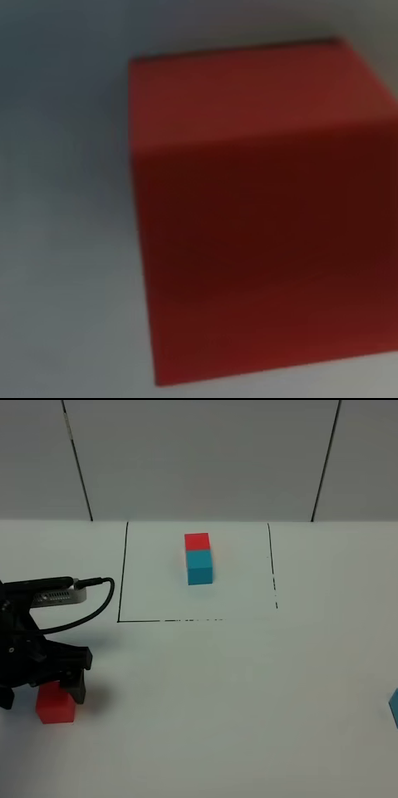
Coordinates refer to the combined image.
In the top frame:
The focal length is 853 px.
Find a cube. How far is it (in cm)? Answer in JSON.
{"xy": [266, 210], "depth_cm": 11.6}
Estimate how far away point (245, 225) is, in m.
0.117
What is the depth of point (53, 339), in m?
0.150
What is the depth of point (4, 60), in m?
0.135
